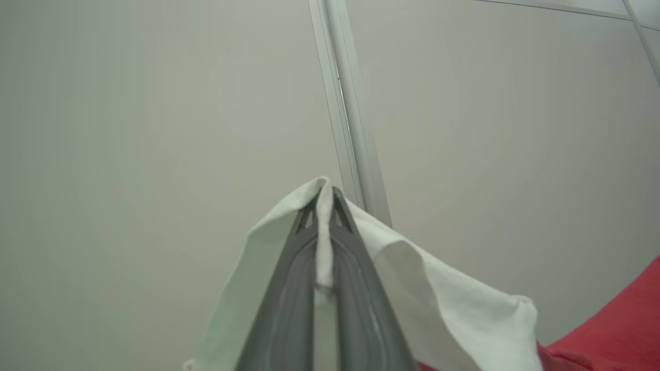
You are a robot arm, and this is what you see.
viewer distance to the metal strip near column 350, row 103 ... 44.3 cm
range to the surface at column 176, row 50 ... 38.0 cm
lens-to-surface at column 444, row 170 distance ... 46.7 cm
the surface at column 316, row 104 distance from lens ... 42.3 cm
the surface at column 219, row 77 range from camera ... 39.0 cm
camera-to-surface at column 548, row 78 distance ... 53.3 cm
